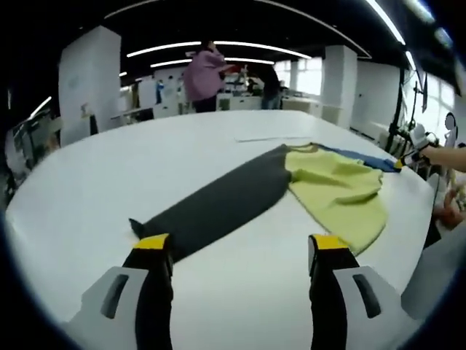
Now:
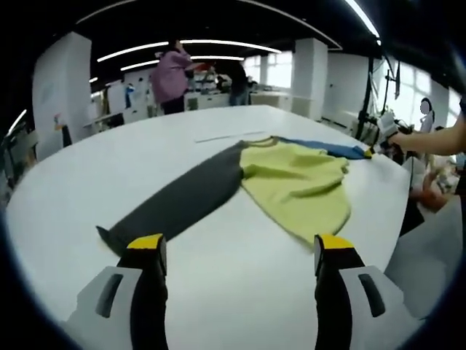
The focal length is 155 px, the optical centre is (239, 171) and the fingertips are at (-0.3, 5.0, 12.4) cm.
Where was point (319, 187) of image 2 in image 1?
[360, 195]
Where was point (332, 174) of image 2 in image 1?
[370, 184]
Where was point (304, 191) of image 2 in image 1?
[347, 198]
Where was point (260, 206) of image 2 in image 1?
[307, 210]
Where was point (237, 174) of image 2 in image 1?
[284, 177]
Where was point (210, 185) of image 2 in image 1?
[257, 186]
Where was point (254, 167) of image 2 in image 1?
[301, 171]
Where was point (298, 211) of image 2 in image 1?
[342, 217]
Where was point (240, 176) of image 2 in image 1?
[288, 179]
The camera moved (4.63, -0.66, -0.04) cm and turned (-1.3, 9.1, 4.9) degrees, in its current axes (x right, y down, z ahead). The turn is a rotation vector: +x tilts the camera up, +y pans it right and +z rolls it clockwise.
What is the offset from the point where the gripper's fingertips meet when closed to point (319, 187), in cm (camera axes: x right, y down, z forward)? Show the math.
Match in image 1: (360, 195)
Lens distortion: too large to triangulate
Estimated depth ≈ 27.4 cm
Right of the camera ≈ 15.6 cm
Down from the camera ≈ 3.0 cm
Offset = (right, down, depth) - fingertips = (15.6, 3.0, 27.4) - (-0.3, 5.0, 12.4) = (15.9, -2.0, 15.0) cm
Between the fingers? no
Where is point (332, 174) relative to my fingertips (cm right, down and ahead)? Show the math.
Match in image 1: (370, 184)
Lens distortion: too large to triangulate
Estimated depth ≈ 29.0 cm
Right of the camera ≈ 19.9 cm
Down from the camera ≈ 0.6 cm
Offset = (right, down, depth) - fingertips = (19.9, 0.6, 29.0) - (-0.3, 5.0, 12.4) = (20.2, -4.4, 16.6) cm
Between the fingers? no
